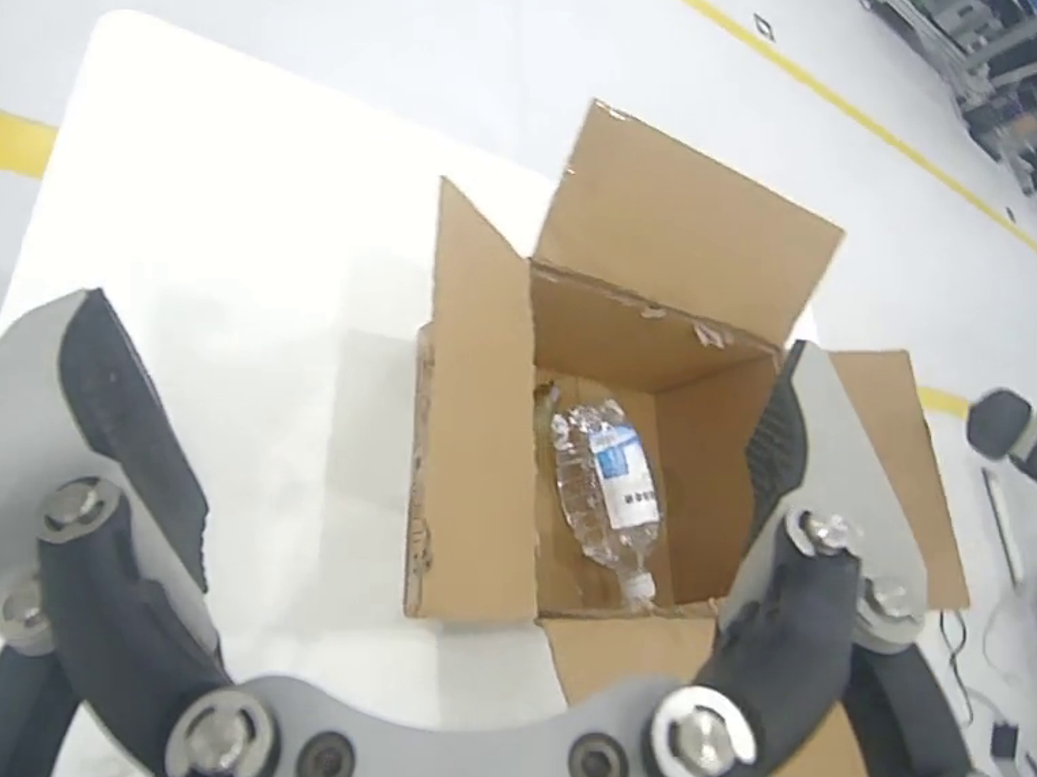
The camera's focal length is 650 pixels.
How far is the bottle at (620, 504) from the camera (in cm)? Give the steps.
Real size ≈ 8.3 cm
Edges: (566, 518), (655, 496)
Size in pixels = √((655 - 566)² + (518 - 496)²) = 92 px
Depth = focal length × real size / size in pixels = 650 × 8.3 / 92 = 58.6 cm
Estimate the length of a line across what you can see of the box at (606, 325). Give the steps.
Real size ≈ 33.2 cm
Edges: (515, 620), (665, 137)
Size in pixels = √((665 - 515)² + (620 - 137)²) = 506 px
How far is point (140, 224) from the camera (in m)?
0.475
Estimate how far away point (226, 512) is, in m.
0.442
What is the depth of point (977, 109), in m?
4.613
